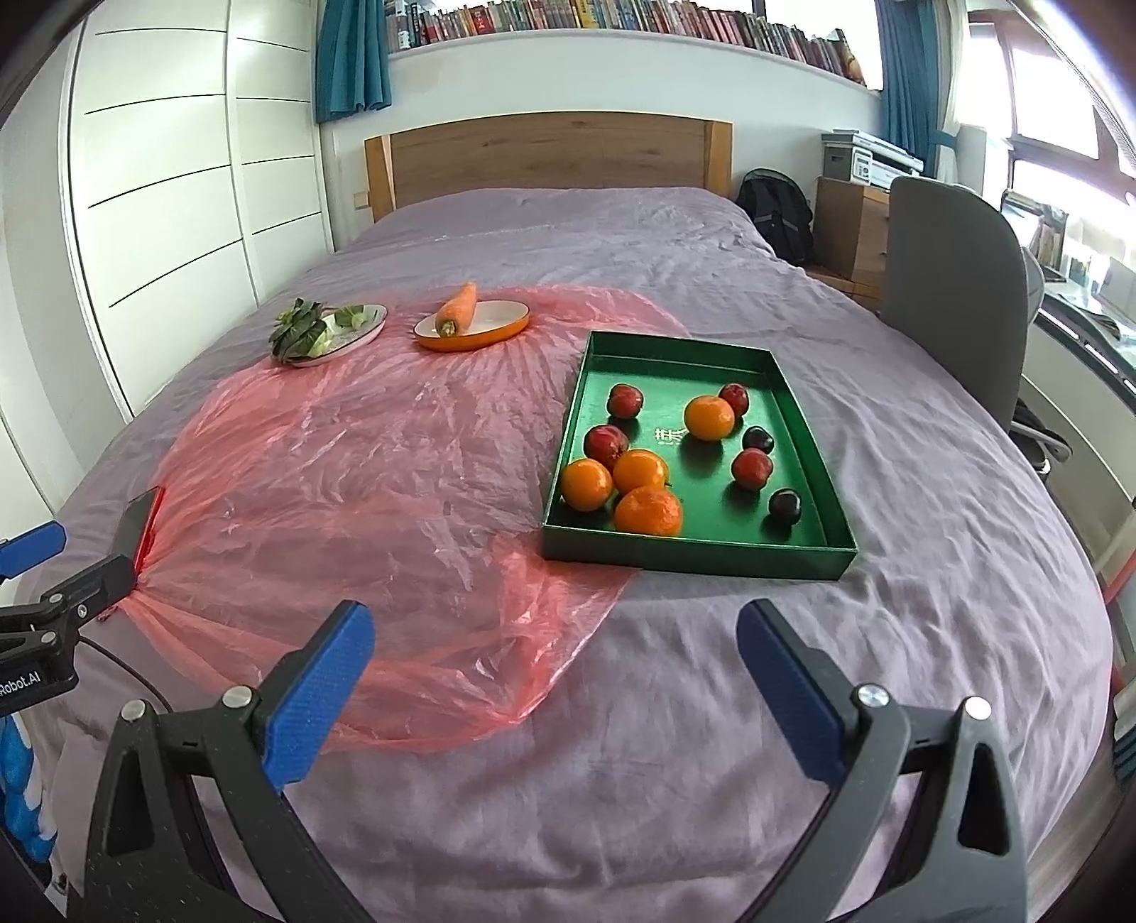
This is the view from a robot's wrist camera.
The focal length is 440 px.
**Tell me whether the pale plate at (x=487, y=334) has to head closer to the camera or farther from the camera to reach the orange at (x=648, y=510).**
closer

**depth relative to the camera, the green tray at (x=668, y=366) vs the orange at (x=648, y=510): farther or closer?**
farther

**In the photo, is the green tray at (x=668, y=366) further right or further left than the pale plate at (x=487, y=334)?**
right

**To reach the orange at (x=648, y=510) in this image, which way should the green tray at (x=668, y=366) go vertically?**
down

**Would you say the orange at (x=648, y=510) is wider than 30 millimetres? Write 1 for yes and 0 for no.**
1

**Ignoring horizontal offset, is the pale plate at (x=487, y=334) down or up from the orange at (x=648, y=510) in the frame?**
up

